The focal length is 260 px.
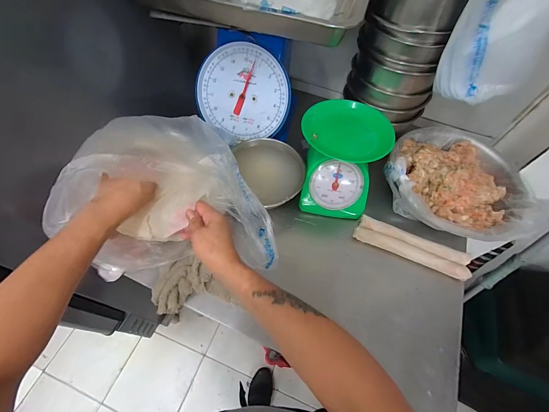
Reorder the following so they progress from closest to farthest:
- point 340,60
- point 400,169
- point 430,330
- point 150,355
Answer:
1. point 430,330
2. point 400,169
3. point 340,60
4. point 150,355

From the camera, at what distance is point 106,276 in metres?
0.483

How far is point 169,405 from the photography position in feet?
3.588

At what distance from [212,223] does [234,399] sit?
1.056m

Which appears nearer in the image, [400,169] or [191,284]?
[191,284]

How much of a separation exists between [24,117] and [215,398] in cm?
118.0

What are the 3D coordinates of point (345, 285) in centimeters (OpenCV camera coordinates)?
(14.2, 15.8, 52.0)

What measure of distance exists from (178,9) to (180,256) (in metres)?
0.431

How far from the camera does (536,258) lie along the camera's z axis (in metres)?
1.011

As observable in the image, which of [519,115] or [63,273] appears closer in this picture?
[63,273]

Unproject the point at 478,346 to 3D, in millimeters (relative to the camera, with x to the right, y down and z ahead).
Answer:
(805, 556, 1034)

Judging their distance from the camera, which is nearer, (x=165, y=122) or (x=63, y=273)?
(x=63, y=273)

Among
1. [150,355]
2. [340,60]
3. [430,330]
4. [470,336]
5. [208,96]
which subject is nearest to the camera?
[430,330]

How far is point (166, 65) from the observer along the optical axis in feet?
2.098

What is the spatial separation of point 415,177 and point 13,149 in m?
0.945

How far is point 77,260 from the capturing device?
315 mm

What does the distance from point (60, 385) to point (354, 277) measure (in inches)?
54.88

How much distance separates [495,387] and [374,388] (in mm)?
1201

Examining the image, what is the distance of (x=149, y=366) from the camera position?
3.826 feet

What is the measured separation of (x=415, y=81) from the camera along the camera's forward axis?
1.633 feet

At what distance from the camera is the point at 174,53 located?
63.4 cm

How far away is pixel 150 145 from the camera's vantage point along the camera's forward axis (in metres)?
0.435

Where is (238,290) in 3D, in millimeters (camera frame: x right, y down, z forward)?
(-46, 109, 337)
